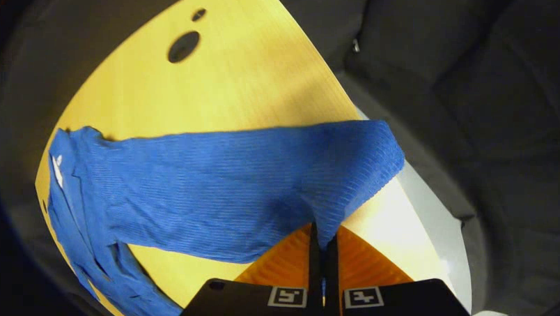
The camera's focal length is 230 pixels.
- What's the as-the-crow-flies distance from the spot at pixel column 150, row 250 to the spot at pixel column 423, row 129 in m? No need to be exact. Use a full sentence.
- The actual distance between the spot at pixel column 150, row 250 and the spot at pixel column 423, row 129 is close to 0.82 m.
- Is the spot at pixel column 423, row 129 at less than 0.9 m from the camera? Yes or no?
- yes
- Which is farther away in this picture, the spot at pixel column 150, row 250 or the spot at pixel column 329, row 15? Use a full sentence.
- Comparing the spot at pixel column 150, row 250 with the spot at pixel column 329, row 15, the object at greater depth is the spot at pixel column 329, row 15.
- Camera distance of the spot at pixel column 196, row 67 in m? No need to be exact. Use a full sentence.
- The spot at pixel column 196, row 67 appears at a camera distance of 0.23 m.
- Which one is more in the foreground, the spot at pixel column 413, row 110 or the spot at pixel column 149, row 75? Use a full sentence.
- In the depth comparison of the spot at pixel column 413, row 110 and the spot at pixel column 149, row 75, the closer one is the spot at pixel column 149, row 75.
